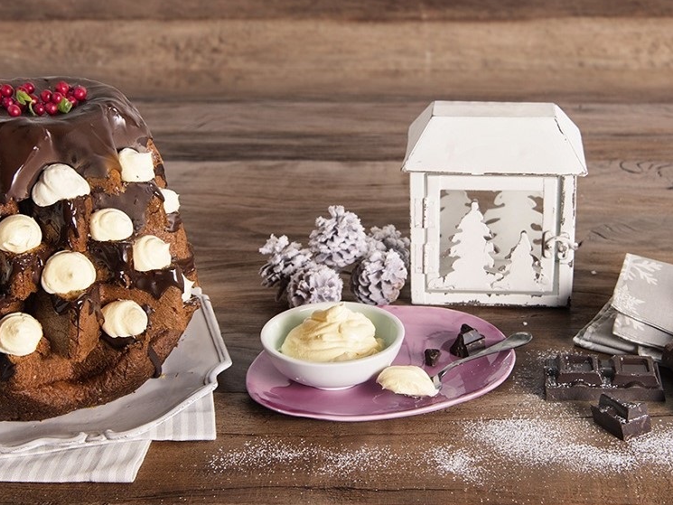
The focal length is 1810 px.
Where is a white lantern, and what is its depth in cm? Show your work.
Pixel: (492, 202)
Edge pixels: (490, 303), (495, 103)
Size in the image = √((495 − 490)² + (303 − 103)²) = 200 px
Real size ≈ 16.4 cm
Distance = focal length × real size ÷ size in the image = 1810 × 16.4 ÷ 200 = 148.4 cm
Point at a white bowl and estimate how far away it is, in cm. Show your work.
Pixel: (332, 369)
Edge pixels: (265, 349), (402, 344)
Size in the image = √((402 − 265)² + (349 − 344)²) = 137 px
Real size ≈ 10.3 cm
Distance = focal length × real size ÷ size in the image = 1810 × 10.3 ÷ 137 = 136.1 cm
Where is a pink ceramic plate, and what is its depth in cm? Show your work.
Pixel: (371, 392)
Edge pixels: (259, 402), (514, 353)
Size in the image = √((514 − 259)² + (402 − 353)²) = 260 px
Real size ≈ 19.5 cm
Distance = focal length × real size ÷ size in the image = 1810 × 19.5 ÷ 260 = 135.8 cm
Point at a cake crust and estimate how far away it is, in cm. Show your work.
Pixel: (20, 271)
Edge pixels: (12, 419), (53, 81)
Size in the image = √((53 − 12)² + (419 − 81)²) = 340 px
Real size ≈ 24.3 cm
Distance = focal length × real size ÷ size in the image = 1810 × 24.3 ÷ 340 = 129.4 cm
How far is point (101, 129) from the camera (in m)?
1.281
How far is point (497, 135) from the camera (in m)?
1.449
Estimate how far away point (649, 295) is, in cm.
147.8
